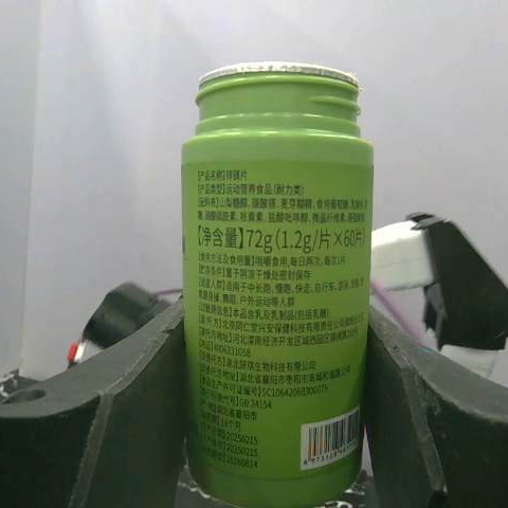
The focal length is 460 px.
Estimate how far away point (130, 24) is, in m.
0.785
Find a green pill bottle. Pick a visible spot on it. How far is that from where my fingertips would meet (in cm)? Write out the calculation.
Where the fingertips would meet: at (275, 313), depth ≈ 14.9 cm
Green pill bottle: at (276, 156), depth ≈ 9.8 cm
Ahead = object depth - fingertip depth = 9.8 - 14.9 = -5.1 cm
Right of the fingertips ≈ 0.1 cm
Down from the fingertips ≈ -3.9 cm
Straight-line distance = sqrt(ahead^2 + right^2 + down^2) = sqrt((-5.1)^2 + 0.1^2 + (-3.9)^2) = 6.4 cm
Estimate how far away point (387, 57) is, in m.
0.701
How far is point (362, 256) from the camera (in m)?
0.111
